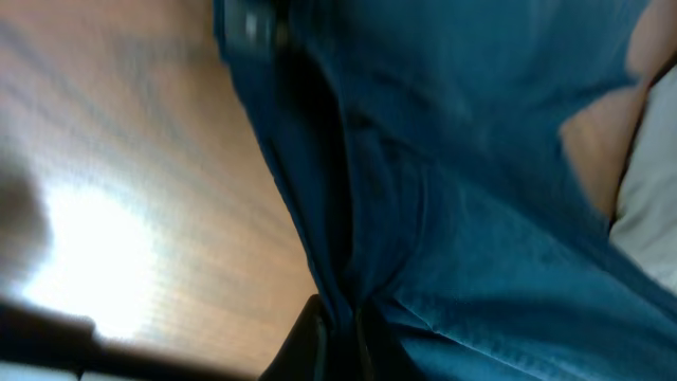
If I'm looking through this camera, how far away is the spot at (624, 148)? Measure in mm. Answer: 473 mm.
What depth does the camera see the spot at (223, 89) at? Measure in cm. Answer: 21.7 cm.
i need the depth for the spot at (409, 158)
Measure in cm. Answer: 27.2 cm.
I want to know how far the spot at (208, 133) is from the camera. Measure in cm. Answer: 21.9 cm.
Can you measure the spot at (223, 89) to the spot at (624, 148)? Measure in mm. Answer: 534 mm.
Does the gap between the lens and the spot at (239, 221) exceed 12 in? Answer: No.
